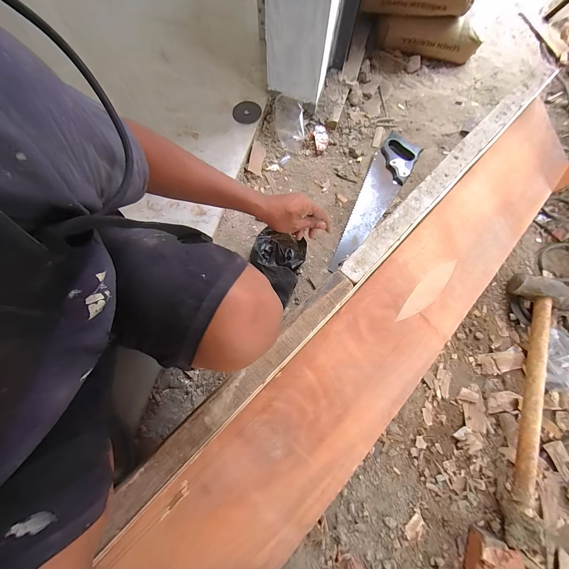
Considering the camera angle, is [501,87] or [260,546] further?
[501,87]

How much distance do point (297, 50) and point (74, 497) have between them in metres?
0.977

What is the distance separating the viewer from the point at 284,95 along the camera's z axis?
2.602 feet

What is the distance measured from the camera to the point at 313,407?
487 millimetres

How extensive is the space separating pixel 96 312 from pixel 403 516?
706mm

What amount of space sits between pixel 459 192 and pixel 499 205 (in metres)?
0.148

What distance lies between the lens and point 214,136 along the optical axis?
74.6 cm

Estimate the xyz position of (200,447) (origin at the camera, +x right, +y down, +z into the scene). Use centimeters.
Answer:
(-12.9, 25.2, 38.8)

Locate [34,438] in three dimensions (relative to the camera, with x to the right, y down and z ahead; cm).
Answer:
(-21.2, 13.1, 21.4)

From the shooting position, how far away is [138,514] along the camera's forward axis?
1.183 feet

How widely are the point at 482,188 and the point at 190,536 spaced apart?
38.35 inches

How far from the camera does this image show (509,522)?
0.526 meters

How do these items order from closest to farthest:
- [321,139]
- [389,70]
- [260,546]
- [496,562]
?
1. [260,546]
2. [496,562]
3. [321,139]
4. [389,70]

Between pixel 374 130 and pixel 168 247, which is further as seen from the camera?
pixel 374 130

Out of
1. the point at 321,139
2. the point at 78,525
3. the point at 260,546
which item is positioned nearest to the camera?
the point at 78,525

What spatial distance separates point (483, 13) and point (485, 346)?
1.453 meters

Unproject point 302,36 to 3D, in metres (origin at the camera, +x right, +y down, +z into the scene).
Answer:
(0.046, -0.646, 0.657)

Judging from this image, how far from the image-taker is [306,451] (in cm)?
47.0

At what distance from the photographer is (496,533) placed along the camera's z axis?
0.533 metres

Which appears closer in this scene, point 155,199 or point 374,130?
point 155,199

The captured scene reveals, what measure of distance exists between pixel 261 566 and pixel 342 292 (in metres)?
0.491

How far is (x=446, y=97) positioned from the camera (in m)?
0.920

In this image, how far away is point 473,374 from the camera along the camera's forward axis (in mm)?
626
